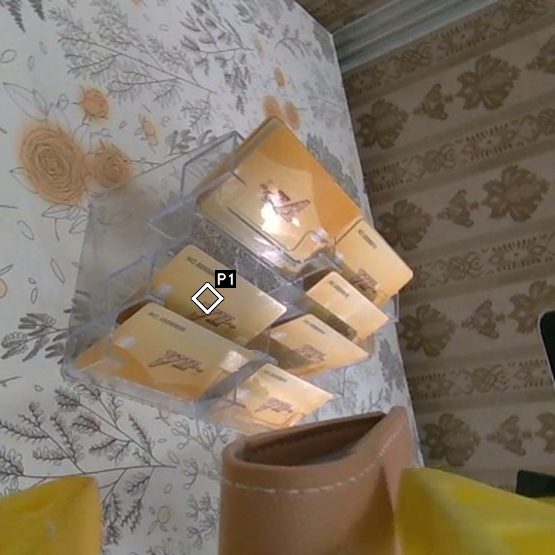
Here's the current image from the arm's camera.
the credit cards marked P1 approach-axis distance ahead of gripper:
17.9cm.
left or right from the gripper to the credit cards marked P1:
Left.
